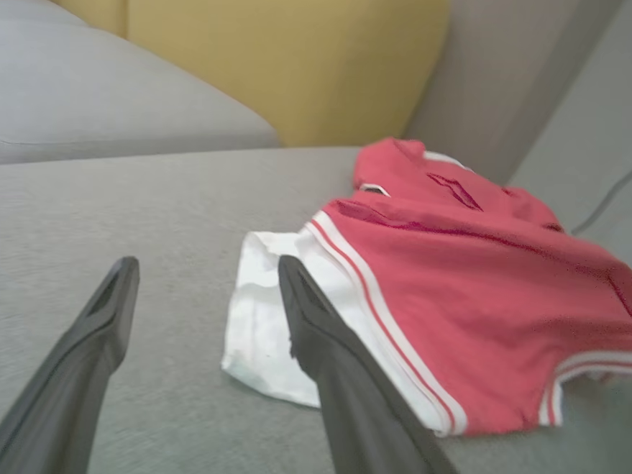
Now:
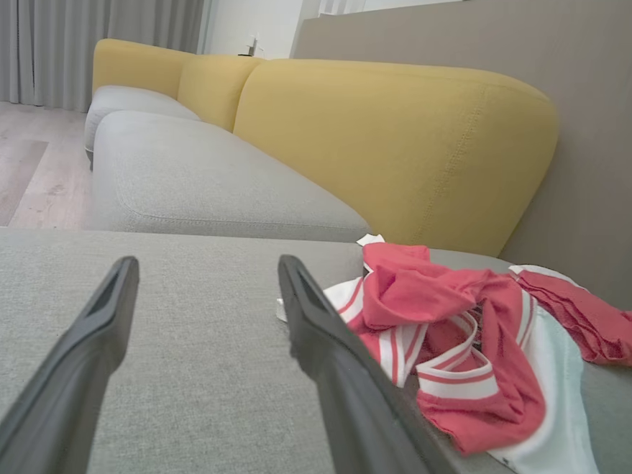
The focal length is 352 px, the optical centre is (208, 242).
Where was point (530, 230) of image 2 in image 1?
[423, 119]
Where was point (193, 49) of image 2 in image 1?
out of view
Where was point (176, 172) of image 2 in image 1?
[51, 87]
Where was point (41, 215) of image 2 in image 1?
out of view
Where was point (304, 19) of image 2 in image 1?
out of view
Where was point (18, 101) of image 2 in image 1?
out of view
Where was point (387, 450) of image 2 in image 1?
on the gripper
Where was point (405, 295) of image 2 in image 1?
moved
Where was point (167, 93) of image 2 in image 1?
out of view
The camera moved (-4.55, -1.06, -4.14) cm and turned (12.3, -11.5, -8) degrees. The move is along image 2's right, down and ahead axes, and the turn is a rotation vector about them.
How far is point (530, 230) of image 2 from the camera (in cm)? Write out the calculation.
Same point in image 1: (423, 119)
Lens distortion: too large to triangulate
Depth ≈ 77.8 cm
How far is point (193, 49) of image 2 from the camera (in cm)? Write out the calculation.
Same point in image 1: out of view, so can't triangulate
Depth ≈ 343.4 cm
